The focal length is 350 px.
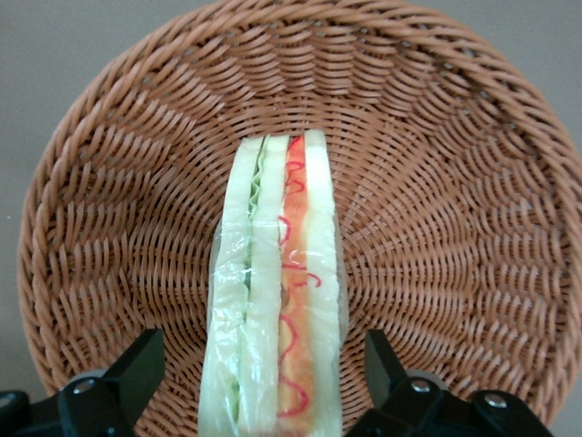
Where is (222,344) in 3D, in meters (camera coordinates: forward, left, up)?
(0.126, 0.026, -0.043)

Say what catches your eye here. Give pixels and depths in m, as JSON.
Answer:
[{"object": "woven basket", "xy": [436, 183], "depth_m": 0.212}, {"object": "sandwich", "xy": [274, 291], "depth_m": 0.134}]

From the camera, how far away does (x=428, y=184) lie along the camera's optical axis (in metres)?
0.21

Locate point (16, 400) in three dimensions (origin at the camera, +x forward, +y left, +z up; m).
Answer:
(0.099, 0.078, -0.050)

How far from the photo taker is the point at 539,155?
0.17 m

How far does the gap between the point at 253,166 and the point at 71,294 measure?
0.406 feet

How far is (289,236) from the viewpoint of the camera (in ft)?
0.48

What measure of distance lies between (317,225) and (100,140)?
0.12 metres

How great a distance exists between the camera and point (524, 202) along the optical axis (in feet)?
0.62

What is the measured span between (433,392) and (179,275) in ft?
0.53

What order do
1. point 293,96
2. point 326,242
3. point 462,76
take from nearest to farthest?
1. point 326,242
2. point 462,76
3. point 293,96

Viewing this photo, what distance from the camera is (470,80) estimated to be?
167mm

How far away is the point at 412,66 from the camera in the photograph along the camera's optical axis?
0.17 meters

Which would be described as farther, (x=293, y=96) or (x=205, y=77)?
(x=293, y=96)

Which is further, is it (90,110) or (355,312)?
(355,312)

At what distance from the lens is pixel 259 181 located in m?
0.17

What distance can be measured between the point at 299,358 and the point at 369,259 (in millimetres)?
110

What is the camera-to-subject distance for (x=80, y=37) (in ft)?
0.69
